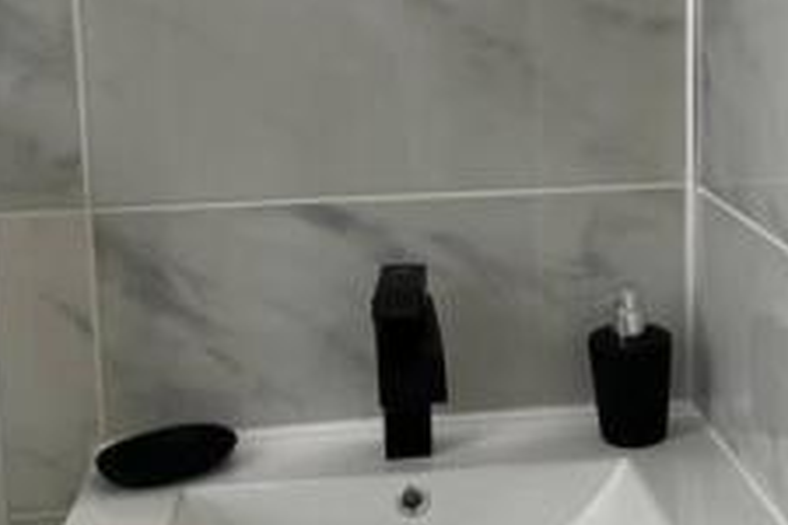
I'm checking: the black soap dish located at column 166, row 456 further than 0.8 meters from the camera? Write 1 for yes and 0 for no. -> 1
